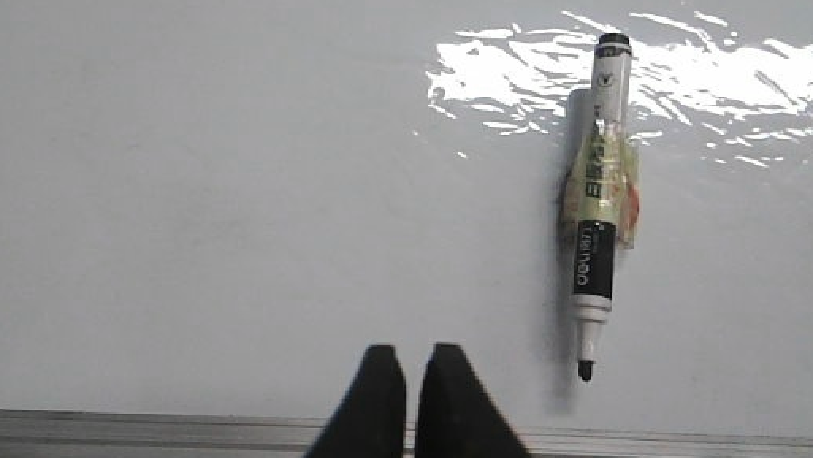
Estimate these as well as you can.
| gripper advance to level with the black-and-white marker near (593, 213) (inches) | 6.7 |
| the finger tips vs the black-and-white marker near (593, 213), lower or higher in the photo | lower |
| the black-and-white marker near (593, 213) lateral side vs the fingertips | right |
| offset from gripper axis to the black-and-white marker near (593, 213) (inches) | right 2.7, down 1.6 |
